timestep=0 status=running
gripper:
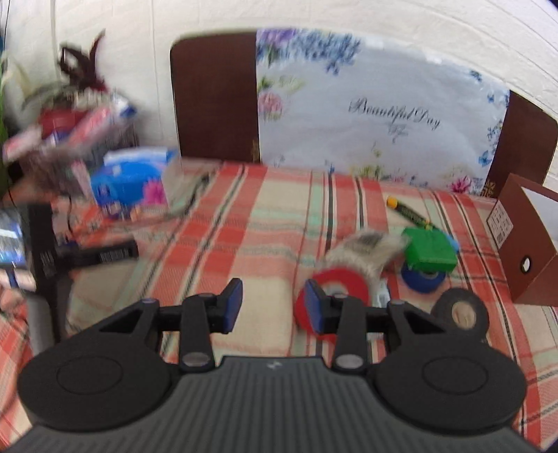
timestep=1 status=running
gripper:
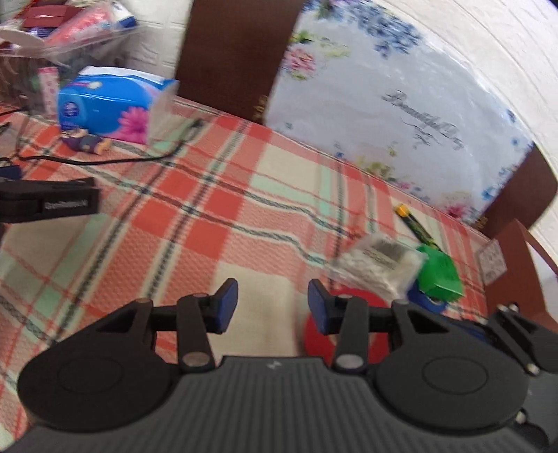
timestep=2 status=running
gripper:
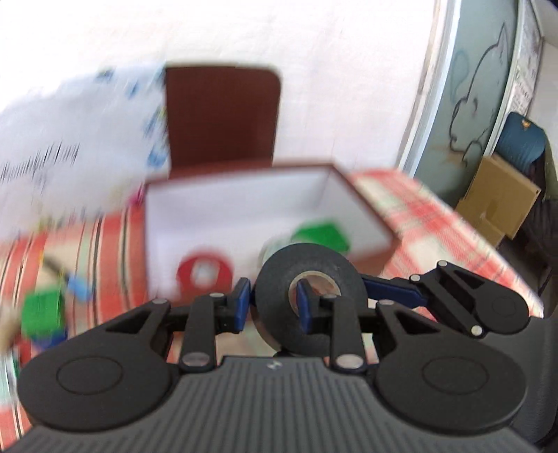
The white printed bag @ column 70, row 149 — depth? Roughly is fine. 12 inches
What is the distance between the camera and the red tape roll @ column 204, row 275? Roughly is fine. 12 inches
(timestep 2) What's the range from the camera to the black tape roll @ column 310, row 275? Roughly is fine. 6 inches
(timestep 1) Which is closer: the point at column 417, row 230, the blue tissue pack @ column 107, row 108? The blue tissue pack @ column 107, row 108
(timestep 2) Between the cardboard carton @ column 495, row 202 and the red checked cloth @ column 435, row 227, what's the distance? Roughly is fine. 35 inches
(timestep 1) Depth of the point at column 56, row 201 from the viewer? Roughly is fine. 5 inches
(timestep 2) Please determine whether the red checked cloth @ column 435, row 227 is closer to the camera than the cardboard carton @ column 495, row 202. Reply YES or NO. YES
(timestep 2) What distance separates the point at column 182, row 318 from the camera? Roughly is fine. 3 inches
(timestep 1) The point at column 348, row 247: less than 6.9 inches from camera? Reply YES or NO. NO
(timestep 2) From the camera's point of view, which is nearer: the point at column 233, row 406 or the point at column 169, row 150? The point at column 233, row 406
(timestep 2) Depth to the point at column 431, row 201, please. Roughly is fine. 22 inches
